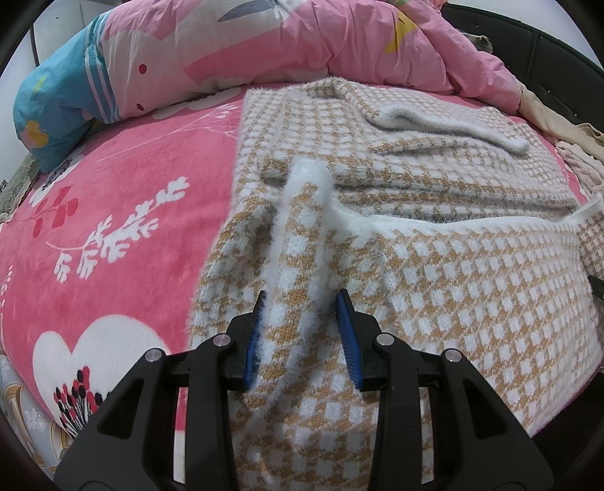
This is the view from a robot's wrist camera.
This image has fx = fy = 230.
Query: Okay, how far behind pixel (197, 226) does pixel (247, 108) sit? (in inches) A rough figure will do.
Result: 2
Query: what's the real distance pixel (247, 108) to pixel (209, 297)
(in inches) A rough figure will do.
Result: 7
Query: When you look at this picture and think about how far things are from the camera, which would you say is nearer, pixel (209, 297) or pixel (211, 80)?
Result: pixel (209, 297)
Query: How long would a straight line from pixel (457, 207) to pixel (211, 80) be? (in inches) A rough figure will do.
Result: 17
